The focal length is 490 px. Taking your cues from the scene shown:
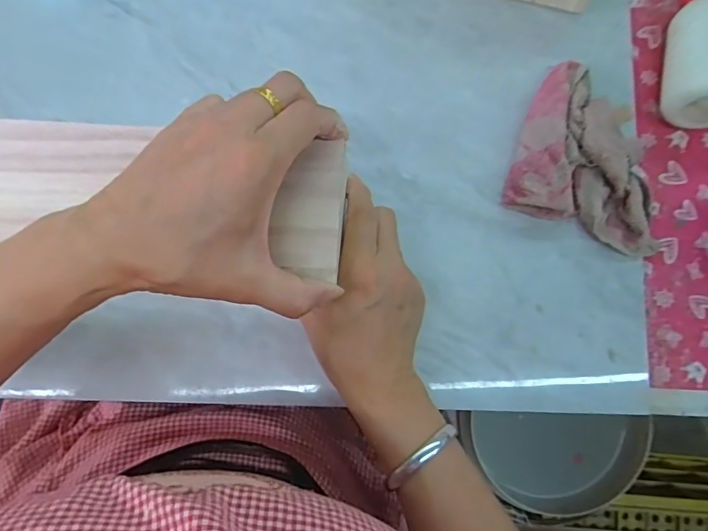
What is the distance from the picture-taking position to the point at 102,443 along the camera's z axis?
37.6 centimetres

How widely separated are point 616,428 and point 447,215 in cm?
52.3

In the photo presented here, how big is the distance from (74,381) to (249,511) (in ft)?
0.754

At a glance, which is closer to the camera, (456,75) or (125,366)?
(125,366)

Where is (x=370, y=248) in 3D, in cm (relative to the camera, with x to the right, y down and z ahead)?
(1.1, -1.1, 32.3)

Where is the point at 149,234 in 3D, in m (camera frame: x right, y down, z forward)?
(-0.094, -0.014, 0.226)

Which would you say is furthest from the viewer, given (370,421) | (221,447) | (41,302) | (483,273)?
(483,273)

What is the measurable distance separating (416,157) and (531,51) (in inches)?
5.52

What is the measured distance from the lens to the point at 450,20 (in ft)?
1.411

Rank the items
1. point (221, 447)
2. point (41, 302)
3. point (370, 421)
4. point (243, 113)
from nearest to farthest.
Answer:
1. point (41, 302)
2. point (243, 113)
3. point (370, 421)
4. point (221, 447)

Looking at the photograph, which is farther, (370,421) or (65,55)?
(65,55)

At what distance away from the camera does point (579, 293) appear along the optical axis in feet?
1.308

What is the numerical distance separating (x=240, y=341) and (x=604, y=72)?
38.1cm

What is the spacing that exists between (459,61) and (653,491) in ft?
2.839

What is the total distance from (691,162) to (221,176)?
1.340 feet

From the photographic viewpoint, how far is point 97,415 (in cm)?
41.3

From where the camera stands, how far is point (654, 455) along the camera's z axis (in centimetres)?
108.2

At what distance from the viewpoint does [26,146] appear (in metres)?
0.288

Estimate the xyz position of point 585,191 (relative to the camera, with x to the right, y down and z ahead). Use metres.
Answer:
(0.185, -0.059, 0.394)

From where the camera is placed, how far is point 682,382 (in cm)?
39.3

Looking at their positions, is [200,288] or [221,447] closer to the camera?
[200,288]

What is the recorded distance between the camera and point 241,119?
0.820 feet

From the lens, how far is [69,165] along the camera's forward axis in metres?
0.286
